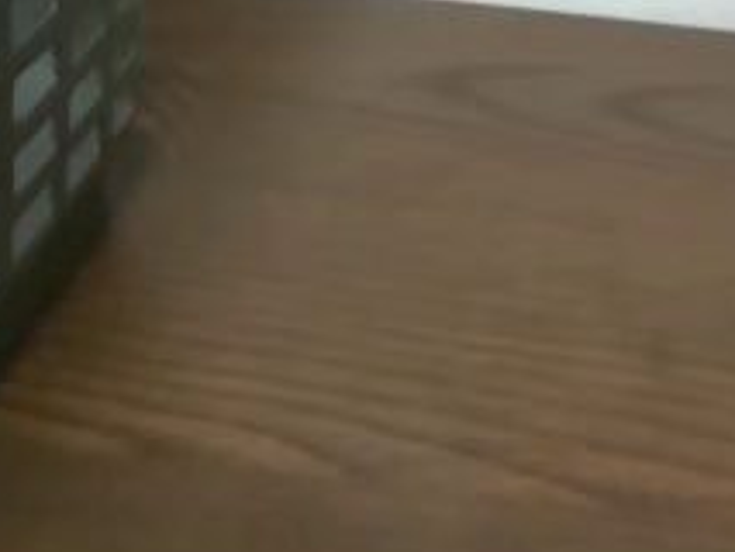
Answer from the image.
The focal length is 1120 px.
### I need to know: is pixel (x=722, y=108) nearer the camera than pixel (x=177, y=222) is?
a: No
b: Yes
a: No

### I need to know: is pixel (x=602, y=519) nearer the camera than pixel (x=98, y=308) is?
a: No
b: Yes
b: Yes

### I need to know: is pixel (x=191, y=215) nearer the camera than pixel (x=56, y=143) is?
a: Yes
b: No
b: No

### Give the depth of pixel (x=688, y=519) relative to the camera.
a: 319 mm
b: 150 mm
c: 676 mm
a: 319 mm

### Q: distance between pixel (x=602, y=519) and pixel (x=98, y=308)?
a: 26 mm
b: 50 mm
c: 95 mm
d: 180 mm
d: 180 mm

